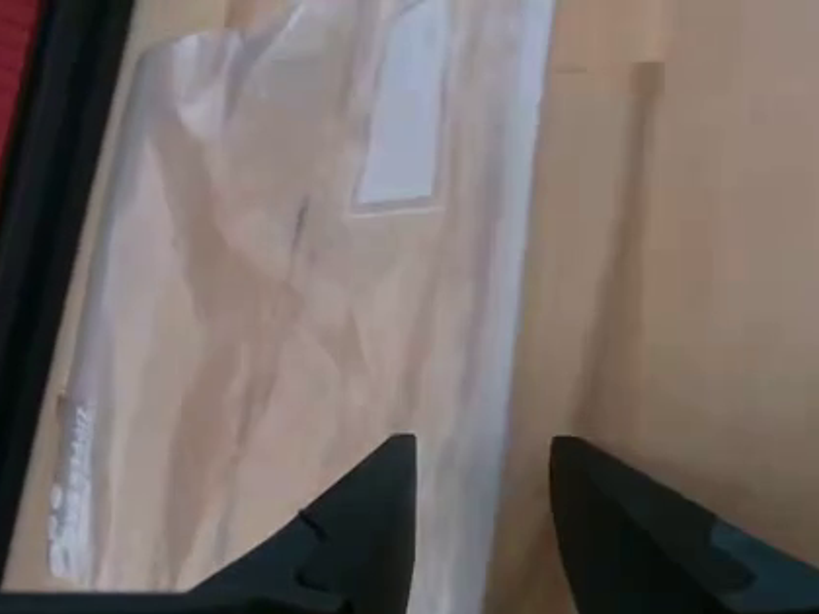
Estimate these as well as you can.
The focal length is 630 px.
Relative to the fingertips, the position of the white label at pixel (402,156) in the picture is higher.
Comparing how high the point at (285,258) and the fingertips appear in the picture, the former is higher.
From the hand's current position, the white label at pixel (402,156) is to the left.
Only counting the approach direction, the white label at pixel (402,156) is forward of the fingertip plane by 4.2 cm.
